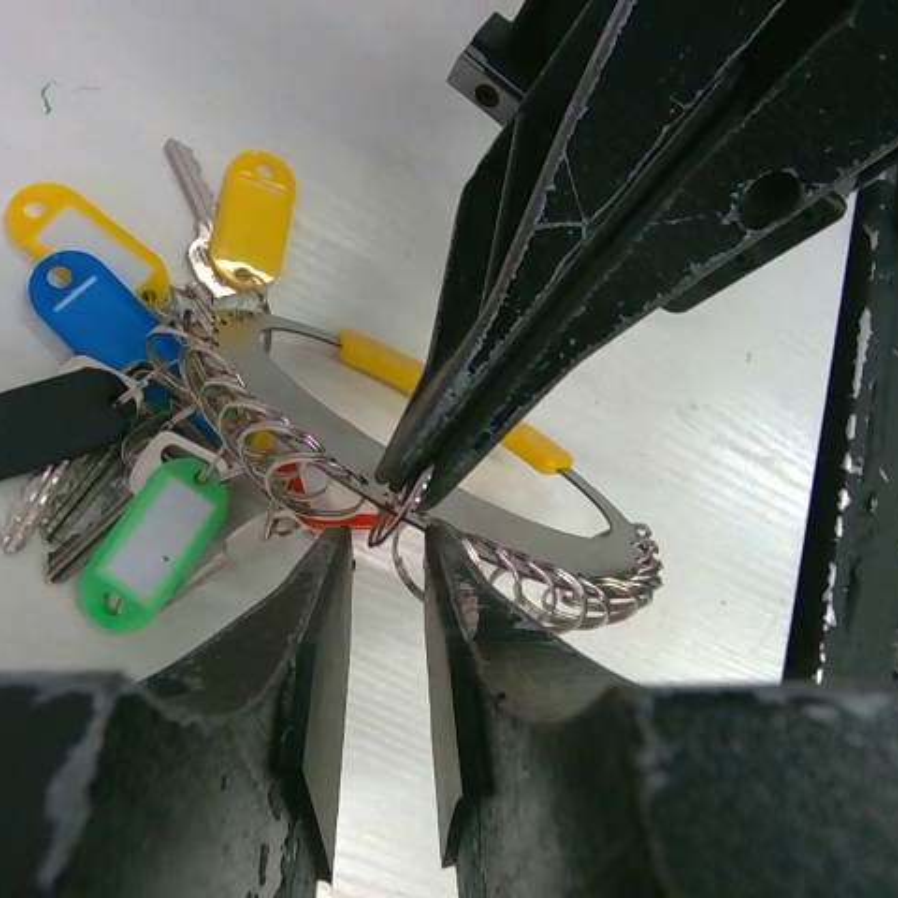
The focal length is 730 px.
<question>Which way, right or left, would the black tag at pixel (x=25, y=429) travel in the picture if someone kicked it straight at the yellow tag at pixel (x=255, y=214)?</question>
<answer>right</answer>
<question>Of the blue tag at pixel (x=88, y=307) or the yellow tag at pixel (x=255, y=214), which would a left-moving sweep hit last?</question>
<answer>the blue tag</answer>
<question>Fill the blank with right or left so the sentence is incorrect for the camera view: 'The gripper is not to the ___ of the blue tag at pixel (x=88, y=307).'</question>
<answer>right</answer>
